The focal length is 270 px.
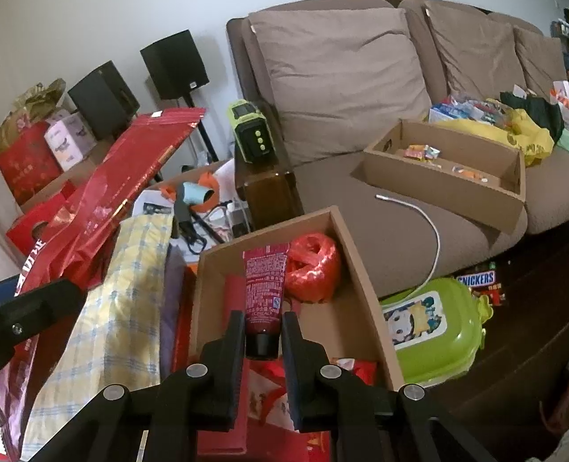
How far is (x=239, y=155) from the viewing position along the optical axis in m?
0.54

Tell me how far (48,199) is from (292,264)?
0.74 metres

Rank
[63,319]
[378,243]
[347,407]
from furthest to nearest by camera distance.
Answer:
1. [378,243]
2. [63,319]
3. [347,407]

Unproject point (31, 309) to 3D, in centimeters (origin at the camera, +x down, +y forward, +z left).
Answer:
(3.0, 7.1, 10.0)

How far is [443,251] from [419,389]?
1.619 feet

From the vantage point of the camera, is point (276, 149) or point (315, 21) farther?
point (315, 21)

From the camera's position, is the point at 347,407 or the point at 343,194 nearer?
the point at 347,407

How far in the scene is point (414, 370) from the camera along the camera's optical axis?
42.5 centimetres

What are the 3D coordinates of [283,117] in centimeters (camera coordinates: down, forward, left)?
(-33.2, 75.6, -0.1)

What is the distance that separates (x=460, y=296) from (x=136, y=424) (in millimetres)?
566

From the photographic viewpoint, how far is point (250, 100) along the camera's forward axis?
37.79 inches

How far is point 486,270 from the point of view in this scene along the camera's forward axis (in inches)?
30.94

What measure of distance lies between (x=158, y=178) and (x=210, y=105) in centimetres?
36.9

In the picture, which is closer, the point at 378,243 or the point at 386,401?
the point at 386,401

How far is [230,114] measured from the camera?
50.2 cm

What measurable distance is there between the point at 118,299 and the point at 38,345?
215 millimetres

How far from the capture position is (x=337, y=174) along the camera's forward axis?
2.279 ft

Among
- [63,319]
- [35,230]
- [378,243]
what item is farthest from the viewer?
[35,230]

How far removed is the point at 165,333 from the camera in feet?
1.02

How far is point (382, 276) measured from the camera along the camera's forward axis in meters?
0.49

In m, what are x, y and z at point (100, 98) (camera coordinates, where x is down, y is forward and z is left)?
(-0.427, 0.639, 0.558)

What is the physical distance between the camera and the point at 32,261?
3.95 inches

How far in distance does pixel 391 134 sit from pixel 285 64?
0.36 metres
